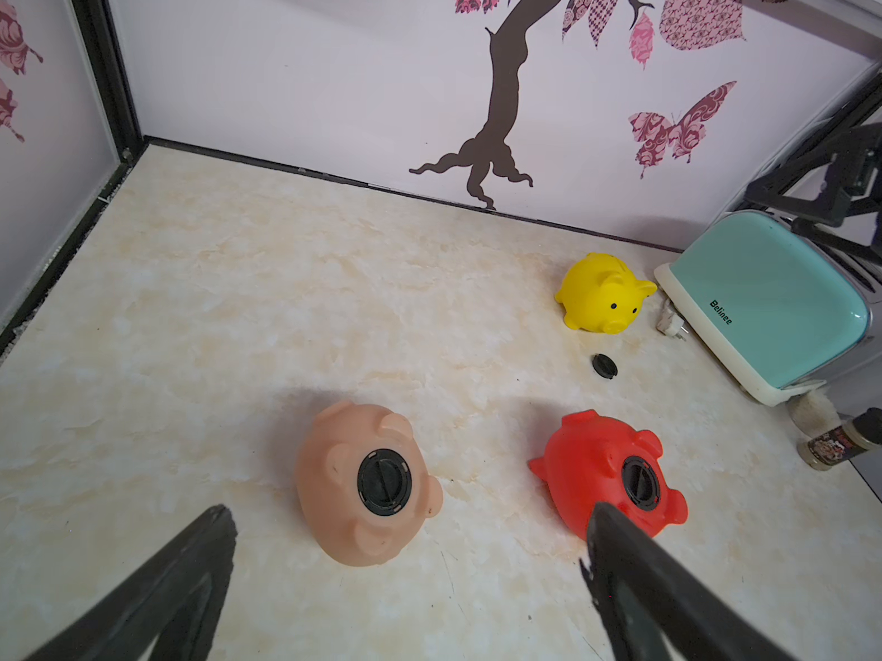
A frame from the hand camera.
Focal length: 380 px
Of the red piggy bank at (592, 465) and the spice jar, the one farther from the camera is the spice jar.
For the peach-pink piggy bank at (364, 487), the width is 9.7 cm.
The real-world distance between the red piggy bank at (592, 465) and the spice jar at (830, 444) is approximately 46.7 cm.
